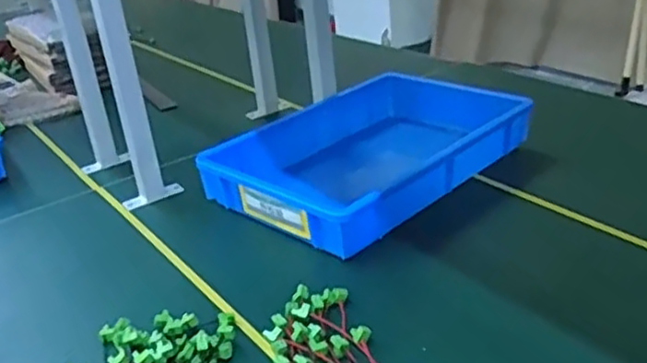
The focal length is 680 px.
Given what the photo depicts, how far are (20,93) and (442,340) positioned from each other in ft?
3.357

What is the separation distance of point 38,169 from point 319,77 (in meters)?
0.507

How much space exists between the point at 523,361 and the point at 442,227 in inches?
7.47

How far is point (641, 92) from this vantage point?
8.068 ft

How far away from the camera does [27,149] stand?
1275 millimetres

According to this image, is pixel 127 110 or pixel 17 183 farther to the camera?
pixel 17 183

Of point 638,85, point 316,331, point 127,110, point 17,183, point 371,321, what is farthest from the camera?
point 638,85

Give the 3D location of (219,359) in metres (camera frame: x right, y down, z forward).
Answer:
(-0.101, 0.173, 0.659)

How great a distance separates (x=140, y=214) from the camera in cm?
98.3

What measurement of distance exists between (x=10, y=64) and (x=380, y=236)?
1.267 meters

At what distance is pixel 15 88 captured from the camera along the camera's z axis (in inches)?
55.47

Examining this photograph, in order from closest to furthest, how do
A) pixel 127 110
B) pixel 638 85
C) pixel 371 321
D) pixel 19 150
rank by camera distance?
pixel 371 321, pixel 127 110, pixel 19 150, pixel 638 85

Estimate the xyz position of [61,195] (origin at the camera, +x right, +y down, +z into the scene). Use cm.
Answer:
(-39.6, 2.2, 102.6)

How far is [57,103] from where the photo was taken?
1.374 metres

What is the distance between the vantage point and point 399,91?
44.84 inches

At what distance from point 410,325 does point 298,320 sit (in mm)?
166

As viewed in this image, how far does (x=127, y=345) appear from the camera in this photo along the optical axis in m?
0.658

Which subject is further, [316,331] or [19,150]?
[19,150]

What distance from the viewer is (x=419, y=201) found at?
0.870 metres

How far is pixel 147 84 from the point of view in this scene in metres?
1.347

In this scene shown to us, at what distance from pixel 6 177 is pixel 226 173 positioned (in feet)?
1.405

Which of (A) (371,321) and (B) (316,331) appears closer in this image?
(B) (316,331)

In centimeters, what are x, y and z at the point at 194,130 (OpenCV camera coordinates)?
(-27.0, -10.7, 141.6)
